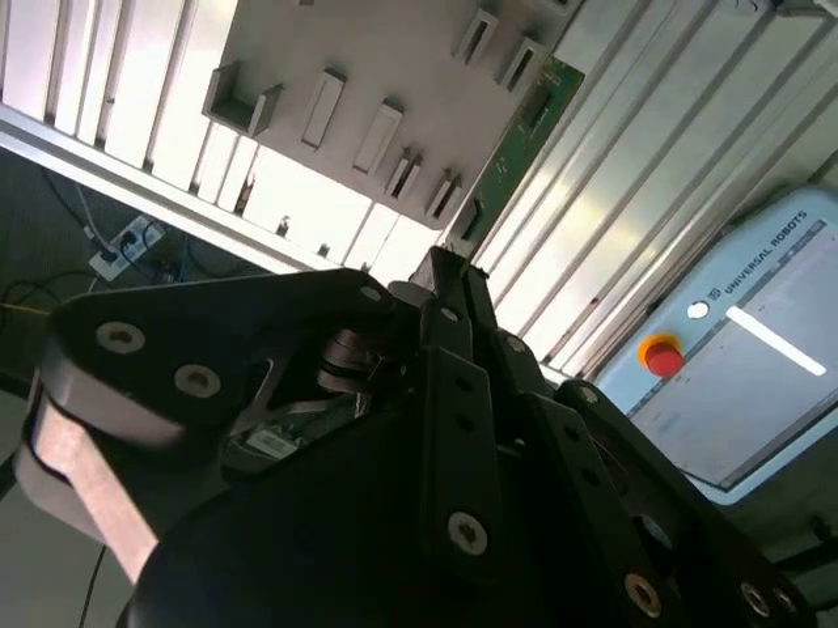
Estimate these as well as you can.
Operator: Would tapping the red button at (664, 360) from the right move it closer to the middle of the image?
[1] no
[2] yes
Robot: 2
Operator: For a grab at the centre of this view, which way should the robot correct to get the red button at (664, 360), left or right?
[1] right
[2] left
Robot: 1
